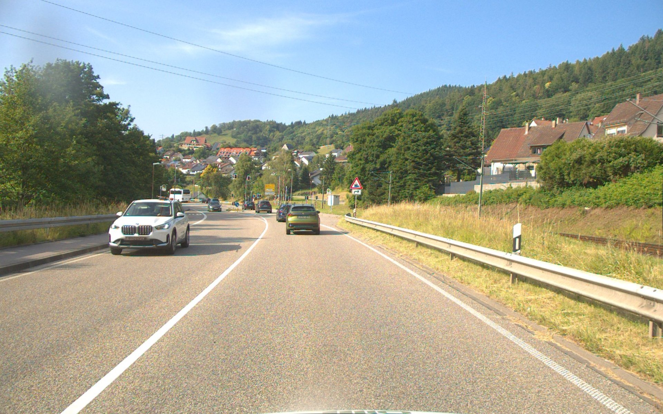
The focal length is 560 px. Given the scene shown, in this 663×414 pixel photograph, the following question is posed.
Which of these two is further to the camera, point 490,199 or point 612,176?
point 490,199

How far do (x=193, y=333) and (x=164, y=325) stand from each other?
0.60 meters

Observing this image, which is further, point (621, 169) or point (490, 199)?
point (490, 199)

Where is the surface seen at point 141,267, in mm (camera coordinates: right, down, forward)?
(-4722, 1463, 13458)

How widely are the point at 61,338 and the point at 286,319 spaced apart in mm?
2720

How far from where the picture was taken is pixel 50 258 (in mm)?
14499

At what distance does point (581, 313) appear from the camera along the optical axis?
6.95 m

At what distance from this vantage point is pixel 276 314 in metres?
7.82

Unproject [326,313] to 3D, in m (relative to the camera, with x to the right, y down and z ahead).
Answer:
(-0.15, 1.48, 7.86)

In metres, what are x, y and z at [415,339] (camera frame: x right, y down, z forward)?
(0.91, 1.49, 6.42)

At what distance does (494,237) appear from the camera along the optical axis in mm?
16242

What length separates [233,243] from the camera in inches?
849

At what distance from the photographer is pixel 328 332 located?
6.76m

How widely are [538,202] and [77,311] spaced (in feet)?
191

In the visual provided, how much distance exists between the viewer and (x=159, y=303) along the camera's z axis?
8643 millimetres

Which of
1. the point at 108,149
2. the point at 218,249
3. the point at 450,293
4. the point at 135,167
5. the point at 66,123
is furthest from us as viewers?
the point at 135,167

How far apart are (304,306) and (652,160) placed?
49.4 m

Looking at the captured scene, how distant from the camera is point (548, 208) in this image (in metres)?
57.2

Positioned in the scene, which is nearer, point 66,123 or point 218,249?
point 218,249

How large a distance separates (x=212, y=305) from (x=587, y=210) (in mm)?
46979

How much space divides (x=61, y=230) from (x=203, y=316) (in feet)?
47.6

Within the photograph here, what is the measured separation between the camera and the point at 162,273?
12.3 meters

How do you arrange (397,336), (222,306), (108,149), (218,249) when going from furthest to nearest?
(108,149)
(218,249)
(222,306)
(397,336)
